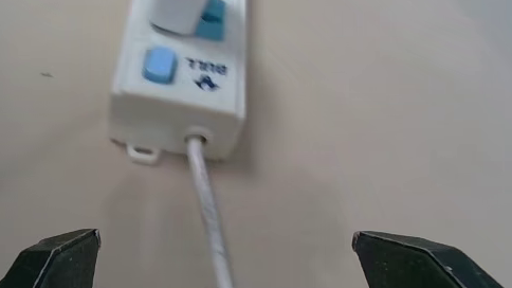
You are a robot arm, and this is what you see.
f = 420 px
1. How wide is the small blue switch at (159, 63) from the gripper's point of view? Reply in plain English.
The width across the small blue switch at (159, 63) works out to 1.4 cm.
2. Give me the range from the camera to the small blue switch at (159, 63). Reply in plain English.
The depth at the small blue switch at (159, 63) is 17.8 cm.
